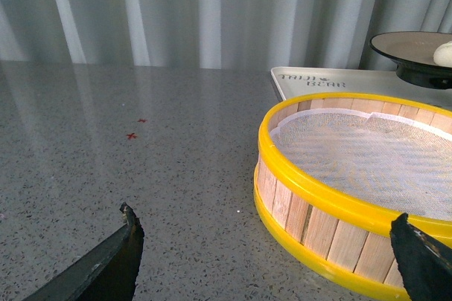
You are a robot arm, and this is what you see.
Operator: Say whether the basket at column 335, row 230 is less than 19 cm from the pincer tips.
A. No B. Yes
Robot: B
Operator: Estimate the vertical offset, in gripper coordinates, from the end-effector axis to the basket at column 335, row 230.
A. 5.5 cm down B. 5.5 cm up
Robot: A
